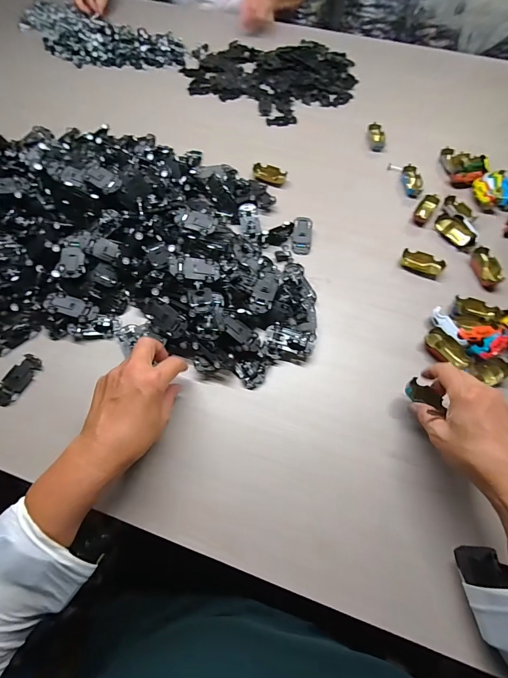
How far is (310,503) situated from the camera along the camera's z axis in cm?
37.6

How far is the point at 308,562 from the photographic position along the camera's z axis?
1.139 feet

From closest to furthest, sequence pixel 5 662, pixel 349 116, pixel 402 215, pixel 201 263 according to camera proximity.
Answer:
pixel 5 662, pixel 201 263, pixel 402 215, pixel 349 116

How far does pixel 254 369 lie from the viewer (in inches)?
16.49

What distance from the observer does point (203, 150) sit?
63.4cm

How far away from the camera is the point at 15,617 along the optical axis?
270mm

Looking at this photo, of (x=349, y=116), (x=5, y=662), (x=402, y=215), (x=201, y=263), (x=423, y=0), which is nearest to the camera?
(x=5, y=662)

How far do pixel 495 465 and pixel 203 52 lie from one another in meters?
1.01

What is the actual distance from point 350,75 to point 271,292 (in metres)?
0.67

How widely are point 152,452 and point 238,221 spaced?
1.228 feet

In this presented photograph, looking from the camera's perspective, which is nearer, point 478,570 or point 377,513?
point 478,570

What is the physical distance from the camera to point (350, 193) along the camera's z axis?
1.952ft

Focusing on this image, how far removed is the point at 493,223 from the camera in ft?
1.84

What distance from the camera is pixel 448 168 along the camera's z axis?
613mm

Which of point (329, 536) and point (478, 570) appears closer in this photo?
point (478, 570)

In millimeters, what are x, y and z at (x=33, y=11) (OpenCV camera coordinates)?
(-582, -861, 871)

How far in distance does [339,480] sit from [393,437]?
0.264ft

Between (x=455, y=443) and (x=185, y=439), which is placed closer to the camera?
(x=455, y=443)

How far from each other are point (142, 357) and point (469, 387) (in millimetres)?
325

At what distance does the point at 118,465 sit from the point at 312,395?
0.24 m

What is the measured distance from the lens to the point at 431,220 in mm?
558

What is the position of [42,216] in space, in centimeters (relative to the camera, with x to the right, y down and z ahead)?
(-30.0, -17.3, 46.8)

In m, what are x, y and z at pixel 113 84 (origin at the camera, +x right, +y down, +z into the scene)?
(-0.316, -0.575, 0.746)
